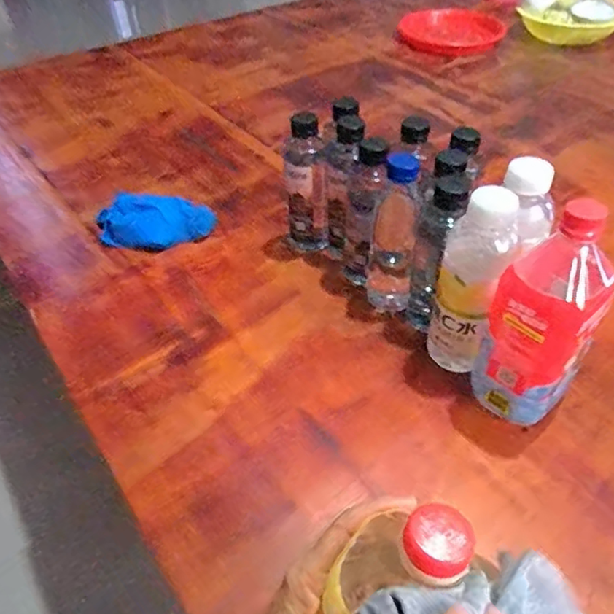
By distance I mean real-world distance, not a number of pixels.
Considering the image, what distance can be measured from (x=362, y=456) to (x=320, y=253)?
1.014ft

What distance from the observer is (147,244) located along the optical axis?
0.750 m

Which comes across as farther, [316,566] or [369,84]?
[369,84]

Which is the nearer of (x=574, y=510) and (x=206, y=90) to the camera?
(x=574, y=510)

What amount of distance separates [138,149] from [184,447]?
0.713 meters

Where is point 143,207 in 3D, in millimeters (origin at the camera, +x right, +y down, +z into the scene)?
(-227, -138, 763)

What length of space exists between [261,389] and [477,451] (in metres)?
0.217

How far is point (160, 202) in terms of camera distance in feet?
2.535

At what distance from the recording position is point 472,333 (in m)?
0.526

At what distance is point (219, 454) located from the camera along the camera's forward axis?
514 millimetres

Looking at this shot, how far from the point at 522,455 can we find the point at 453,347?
11.6cm

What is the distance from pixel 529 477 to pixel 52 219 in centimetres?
74.2

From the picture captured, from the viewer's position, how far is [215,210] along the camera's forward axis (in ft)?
2.661

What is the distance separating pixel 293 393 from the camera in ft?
1.820

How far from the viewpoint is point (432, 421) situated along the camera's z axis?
1.724ft

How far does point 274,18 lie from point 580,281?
1224 millimetres

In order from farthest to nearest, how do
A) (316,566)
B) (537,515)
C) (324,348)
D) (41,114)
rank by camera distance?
(41,114)
(324,348)
(537,515)
(316,566)

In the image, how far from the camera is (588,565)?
425mm

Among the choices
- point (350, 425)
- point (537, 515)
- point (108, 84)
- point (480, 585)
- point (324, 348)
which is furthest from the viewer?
point (108, 84)

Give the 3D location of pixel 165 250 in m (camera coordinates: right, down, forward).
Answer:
(-0.191, -0.076, 0.739)

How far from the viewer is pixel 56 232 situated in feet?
2.712

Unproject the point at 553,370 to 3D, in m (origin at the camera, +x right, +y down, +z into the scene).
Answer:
(0.211, 0.054, 0.471)

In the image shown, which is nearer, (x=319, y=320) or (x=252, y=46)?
(x=319, y=320)
